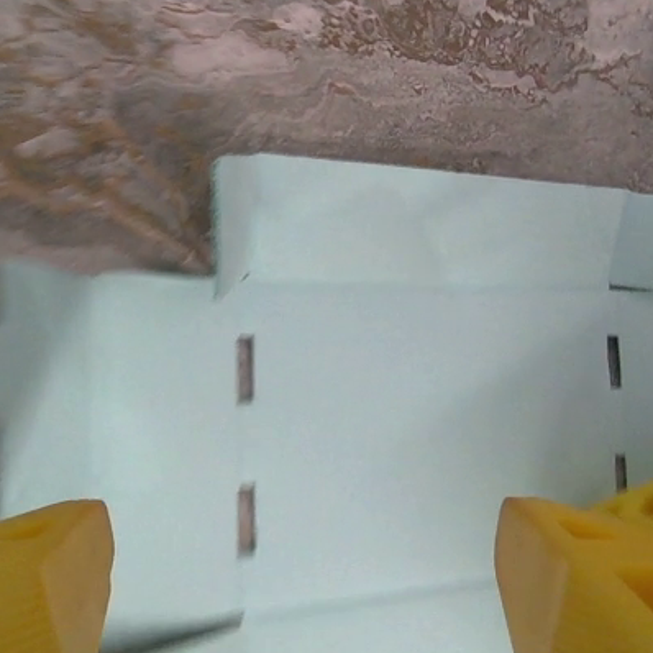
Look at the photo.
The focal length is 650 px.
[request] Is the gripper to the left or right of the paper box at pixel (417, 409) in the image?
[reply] left
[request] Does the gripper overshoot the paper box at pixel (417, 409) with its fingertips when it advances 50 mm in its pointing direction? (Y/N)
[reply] N.
